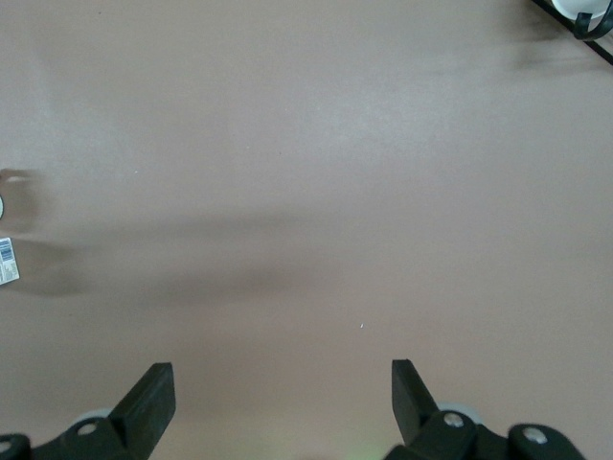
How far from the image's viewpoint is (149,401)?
0.13m

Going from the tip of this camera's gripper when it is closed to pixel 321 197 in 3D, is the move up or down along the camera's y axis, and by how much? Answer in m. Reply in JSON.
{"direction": "up", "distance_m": 0.112}

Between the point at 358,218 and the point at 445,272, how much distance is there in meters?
0.17

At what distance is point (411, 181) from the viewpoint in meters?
0.57

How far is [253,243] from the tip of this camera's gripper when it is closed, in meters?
0.44

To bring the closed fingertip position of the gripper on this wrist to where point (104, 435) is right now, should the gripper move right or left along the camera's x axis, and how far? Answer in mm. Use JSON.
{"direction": "left", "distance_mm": 45}

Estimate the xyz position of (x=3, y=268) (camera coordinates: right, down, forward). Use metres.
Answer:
(-0.499, 0.061, 0.599)

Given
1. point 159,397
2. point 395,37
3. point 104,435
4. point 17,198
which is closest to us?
point 104,435

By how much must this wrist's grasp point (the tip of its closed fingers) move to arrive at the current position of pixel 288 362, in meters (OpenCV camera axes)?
(-0.024, 0.164, 0.469)

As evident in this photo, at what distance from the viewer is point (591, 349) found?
2.006 ft

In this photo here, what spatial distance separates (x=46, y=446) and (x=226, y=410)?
23.97 inches

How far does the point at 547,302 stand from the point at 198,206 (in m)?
0.58

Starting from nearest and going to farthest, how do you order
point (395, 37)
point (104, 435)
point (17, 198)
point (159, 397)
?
point (104, 435), point (159, 397), point (395, 37), point (17, 198)

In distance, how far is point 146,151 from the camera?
0.57 metres

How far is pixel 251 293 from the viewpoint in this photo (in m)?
0.61

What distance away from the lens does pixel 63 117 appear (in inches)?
22.41

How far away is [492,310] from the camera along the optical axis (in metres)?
0.60

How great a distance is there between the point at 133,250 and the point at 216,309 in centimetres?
16.6

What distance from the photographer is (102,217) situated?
0.60m

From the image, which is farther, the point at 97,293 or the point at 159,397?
the point at 97,293

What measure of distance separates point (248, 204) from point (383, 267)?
23.8cm

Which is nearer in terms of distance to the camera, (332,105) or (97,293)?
(332,105)

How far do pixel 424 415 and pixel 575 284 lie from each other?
0.62 m

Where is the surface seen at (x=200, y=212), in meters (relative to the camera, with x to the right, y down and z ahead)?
(-0.172, -0.031, 0.590)

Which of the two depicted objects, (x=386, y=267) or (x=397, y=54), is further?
(x=386, y=267)

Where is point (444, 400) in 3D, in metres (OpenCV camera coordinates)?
(0.235, 0.292, 0.637)

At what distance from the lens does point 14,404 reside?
66.2cm
